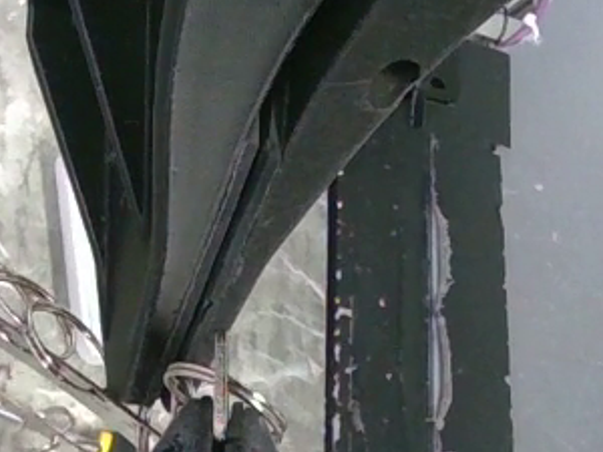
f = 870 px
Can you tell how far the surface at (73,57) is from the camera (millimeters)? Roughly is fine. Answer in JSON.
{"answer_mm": 164}
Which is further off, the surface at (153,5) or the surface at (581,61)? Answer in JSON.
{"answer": "surface at (581,61)"}
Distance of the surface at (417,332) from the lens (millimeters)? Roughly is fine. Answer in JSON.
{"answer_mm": 489}
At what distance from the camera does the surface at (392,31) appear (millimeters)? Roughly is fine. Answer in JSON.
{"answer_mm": 121}
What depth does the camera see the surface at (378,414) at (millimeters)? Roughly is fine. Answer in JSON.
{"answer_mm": 464}
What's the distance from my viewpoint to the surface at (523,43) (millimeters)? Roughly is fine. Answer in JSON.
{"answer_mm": 593}
